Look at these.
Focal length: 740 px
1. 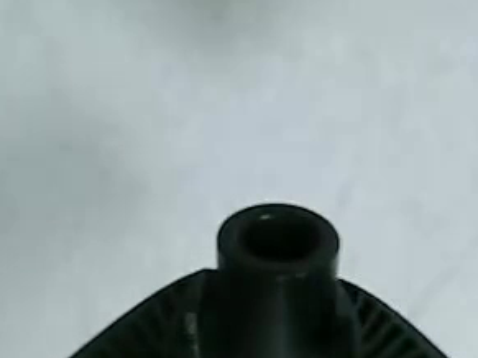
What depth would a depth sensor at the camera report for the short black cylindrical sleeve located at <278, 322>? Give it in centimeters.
12.3 centimetres

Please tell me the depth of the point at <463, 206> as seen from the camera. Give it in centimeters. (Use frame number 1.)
18.0 centimetres

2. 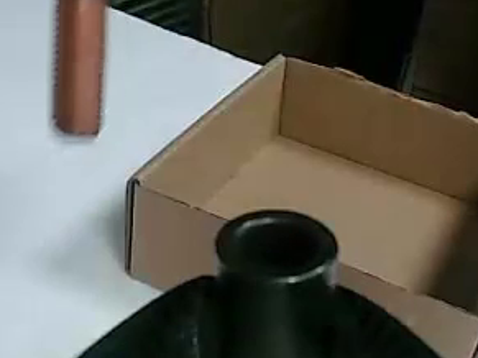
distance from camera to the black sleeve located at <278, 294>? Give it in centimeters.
12.0 centimetres

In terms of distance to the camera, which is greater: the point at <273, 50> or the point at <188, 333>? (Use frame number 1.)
the point at <273, 50>

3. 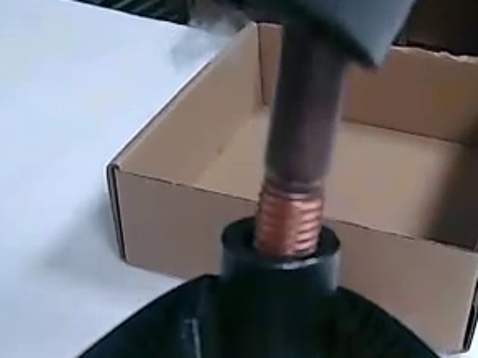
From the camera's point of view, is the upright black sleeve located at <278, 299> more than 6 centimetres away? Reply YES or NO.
YES

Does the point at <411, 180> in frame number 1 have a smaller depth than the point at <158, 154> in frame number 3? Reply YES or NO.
YES

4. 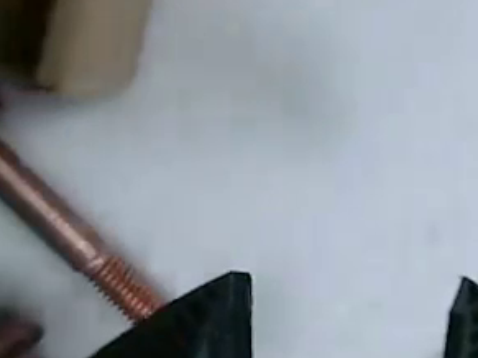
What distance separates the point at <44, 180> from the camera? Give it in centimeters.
17.1 centimetres

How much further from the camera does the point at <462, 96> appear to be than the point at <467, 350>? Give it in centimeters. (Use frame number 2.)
93.7 centimetres

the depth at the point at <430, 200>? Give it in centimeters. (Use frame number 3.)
36.3 centimetres

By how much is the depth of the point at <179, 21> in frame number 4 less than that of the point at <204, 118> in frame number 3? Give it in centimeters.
21.4 centimetres

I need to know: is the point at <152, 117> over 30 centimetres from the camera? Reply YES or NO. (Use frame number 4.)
NO

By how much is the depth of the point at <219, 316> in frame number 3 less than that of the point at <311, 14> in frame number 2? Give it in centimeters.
137.9 centimetres

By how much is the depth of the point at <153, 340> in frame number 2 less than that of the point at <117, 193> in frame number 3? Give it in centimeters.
19.8 centimetres

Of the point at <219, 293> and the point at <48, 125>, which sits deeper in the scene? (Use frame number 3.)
the point at <48, 125>

